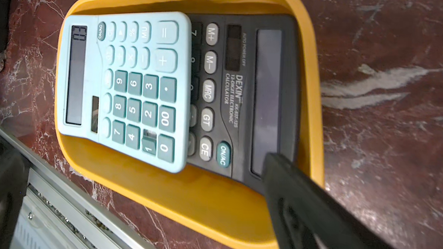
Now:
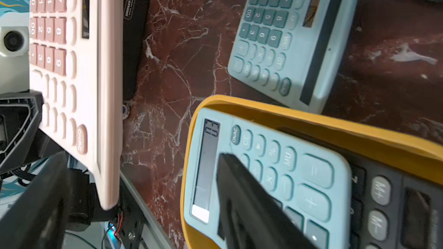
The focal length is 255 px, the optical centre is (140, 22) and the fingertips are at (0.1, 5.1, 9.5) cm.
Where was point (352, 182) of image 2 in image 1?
[192, 33]
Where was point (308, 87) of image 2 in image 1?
out of view
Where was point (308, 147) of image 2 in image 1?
[160, 15]
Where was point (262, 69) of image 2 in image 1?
out of view
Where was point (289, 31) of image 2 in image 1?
out of view
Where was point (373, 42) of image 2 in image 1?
out of view
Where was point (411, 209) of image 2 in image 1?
[230, 40]
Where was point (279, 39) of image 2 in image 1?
out of view
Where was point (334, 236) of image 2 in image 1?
[180, 80]
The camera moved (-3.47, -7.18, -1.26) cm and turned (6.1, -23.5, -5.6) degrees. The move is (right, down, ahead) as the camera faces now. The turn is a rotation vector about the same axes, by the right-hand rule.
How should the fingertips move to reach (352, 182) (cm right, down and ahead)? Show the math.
Match in image 1: (192, 33)
Lens distortion: small, but non-square pixels can throw off triangulation
Depth ≈ 19.2 cm
Right of the camera ≈ 16.1 cm
Down from the camera ≈ 11.3 cm
From the fingertips = (right, down, depth) - fingertips = (16.1, 11.3, 19.2) - (0.1, 5.1, 9.5) = (16.0, 6.2, 9.7) cm
Between the fingers? no
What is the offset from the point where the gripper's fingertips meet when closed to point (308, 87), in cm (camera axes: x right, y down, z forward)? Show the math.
Match in image 1: out of view, so can't triangulate
Depth ≈ 23.7 cm
Right of the camera ≈ 15.7 cm
Down from the camera ≈ 5.7 cm
From the fingertips = (right, down, depth) - fingertips = (15.7, 5.7, 23.7) - (0.1, 5.1, 9.5) = (15.6, 0.6, 14.2) cm
Between the fingers? no
